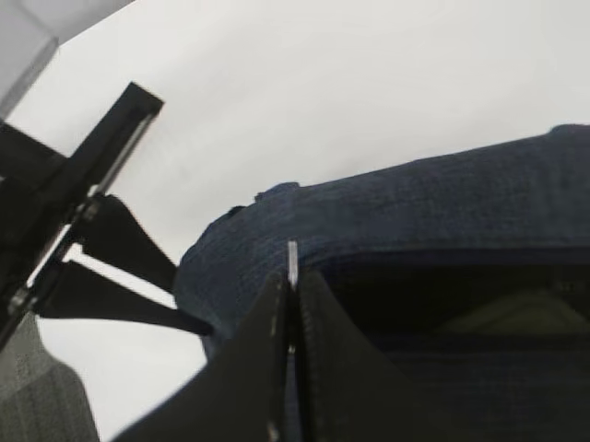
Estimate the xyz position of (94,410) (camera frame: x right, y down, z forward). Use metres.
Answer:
(-0.162, 0.165, 0.364)

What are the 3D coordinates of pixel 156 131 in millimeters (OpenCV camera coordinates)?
(-160, -83, 514)

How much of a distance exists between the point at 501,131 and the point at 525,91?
52mm

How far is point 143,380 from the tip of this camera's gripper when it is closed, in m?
0.299

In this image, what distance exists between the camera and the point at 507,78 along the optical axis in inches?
17.30

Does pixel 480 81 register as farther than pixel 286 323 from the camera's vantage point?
Yes

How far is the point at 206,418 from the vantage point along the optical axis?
6.0 centimetres

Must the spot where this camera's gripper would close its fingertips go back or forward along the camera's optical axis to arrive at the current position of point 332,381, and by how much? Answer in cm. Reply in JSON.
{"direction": "back", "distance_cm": 5.1}

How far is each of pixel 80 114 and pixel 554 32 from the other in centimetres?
53.7

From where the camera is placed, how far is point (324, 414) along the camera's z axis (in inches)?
2.41

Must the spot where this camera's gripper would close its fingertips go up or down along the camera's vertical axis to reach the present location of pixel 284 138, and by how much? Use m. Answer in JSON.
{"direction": "up", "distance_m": 0.093}

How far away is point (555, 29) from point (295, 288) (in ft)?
1.570

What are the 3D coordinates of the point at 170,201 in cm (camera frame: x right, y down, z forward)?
(-12.8, -0.3, 45.7)

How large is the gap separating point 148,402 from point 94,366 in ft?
0.209

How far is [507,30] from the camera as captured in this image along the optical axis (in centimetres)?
47.1

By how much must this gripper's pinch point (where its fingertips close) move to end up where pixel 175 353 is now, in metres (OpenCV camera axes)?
(-0.098, 0.097, 0.251)

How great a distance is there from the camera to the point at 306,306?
9.6 centimetres

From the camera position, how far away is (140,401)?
35.9 cm

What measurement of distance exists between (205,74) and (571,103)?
38.7cm

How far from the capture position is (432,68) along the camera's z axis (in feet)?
1.535

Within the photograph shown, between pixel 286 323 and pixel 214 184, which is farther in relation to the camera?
pixel 214 184

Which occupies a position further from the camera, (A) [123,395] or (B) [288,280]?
(A) [123,395]

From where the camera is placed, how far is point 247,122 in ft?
1.609

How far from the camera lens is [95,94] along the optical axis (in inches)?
22.60

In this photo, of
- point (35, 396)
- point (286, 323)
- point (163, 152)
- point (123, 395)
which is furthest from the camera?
point (35, 396)

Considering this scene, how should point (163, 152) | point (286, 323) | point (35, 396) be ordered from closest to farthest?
point (286, 323), point (163, 152), point (35, 396)
